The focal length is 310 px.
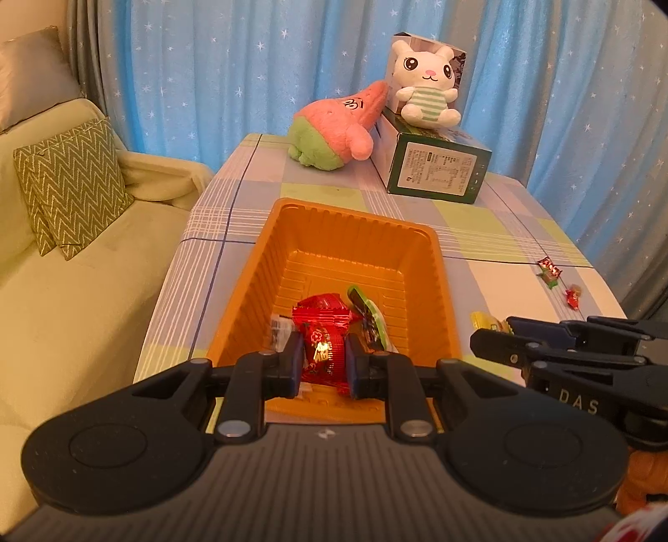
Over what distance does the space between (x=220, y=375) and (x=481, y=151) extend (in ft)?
1.991

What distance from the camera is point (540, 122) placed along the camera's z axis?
0.651 m

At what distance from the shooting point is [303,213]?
0.395 metres

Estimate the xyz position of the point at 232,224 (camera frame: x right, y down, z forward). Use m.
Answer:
(-0.138, -0.057, 0.445)

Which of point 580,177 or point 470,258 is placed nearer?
point 470,258

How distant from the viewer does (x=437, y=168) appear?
1.798 feet

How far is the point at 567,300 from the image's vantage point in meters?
0.418

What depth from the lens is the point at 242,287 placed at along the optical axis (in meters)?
0.278

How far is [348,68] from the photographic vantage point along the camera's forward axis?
0.782 metres

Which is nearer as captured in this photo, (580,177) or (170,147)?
(580,177)

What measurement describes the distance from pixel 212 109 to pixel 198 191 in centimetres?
30.8

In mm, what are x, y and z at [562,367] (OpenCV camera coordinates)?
(109, 48, 107)

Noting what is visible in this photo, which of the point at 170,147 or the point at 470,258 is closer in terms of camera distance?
the point at 470,258

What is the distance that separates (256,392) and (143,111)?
132.3 cm

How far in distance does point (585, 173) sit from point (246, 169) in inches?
39.57

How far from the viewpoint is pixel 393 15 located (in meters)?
0.630

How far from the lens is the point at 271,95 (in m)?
0.846

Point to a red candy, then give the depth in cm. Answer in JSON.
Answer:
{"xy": [321, 347], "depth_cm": 14.6}
